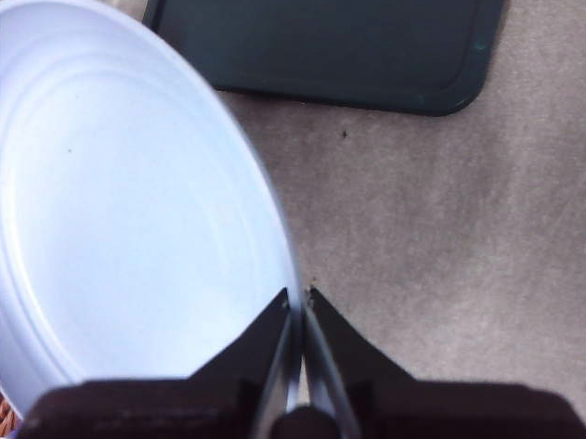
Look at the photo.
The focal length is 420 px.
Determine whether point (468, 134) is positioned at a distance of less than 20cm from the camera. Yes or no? No
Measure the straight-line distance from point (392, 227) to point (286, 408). Roughly 15.8cm in a straight line.
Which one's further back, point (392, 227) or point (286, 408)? Point (392, 227) is further away.
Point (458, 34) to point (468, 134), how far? Around 5.9cm, point to point.
